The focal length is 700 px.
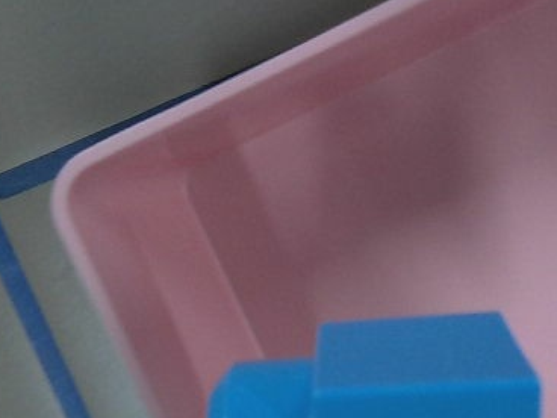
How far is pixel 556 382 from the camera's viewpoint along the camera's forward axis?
0.279 metres

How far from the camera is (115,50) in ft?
0.932

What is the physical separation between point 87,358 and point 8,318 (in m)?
0.037

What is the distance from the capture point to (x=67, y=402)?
30.1 cm

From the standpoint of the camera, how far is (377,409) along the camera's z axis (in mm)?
125

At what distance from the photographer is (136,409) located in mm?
299

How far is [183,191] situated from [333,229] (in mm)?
61

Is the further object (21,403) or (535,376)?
(21,403)

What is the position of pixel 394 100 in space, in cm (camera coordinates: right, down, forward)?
(4.5, -4.2, 27.3)

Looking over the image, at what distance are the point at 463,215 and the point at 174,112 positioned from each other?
0.140 metres

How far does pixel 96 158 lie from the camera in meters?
0.184

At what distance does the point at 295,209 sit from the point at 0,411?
154 millimetres

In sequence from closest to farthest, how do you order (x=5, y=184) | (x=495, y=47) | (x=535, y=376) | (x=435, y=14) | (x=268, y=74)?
1. (x=535, y=376)
2. (x=268, y=74)
3. (x=435, y=14)
4. (x=495, y=47)
5. (x=5, y=184)

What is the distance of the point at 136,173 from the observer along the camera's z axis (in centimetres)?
22.6

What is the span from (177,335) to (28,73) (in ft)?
0.441

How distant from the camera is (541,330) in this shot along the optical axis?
278mm

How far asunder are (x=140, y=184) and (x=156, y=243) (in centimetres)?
2.0

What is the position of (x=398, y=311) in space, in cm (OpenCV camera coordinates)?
(4.9, 4.1, 28.0)

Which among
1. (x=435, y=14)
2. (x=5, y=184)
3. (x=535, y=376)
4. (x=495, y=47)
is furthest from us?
(x=5, y=184)

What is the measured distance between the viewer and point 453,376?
0.419 ft

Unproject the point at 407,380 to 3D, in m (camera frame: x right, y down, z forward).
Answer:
(0.024, 0.032, 0.127)

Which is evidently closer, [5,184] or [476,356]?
[476,356]
